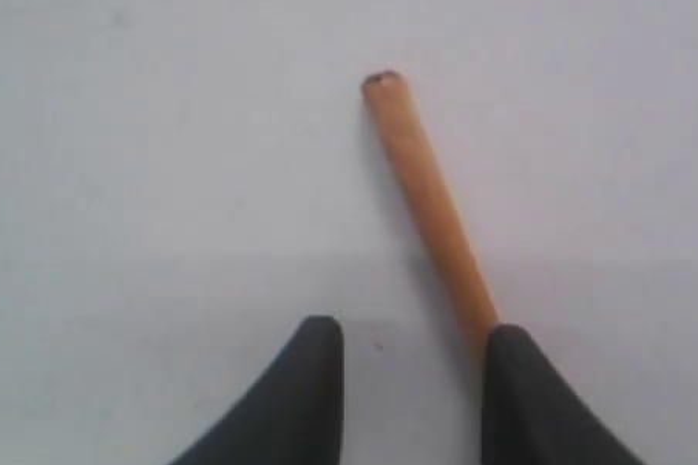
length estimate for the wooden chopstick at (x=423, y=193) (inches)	2.0
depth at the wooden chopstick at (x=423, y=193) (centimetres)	12.7
